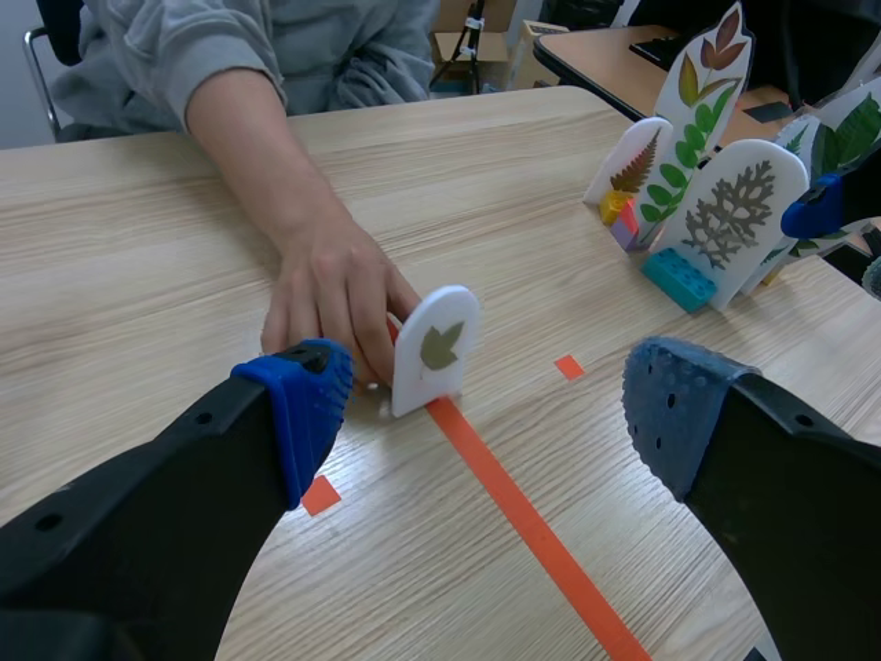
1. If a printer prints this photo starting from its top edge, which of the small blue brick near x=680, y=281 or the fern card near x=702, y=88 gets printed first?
The fern card
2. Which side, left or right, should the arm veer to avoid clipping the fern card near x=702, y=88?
Left
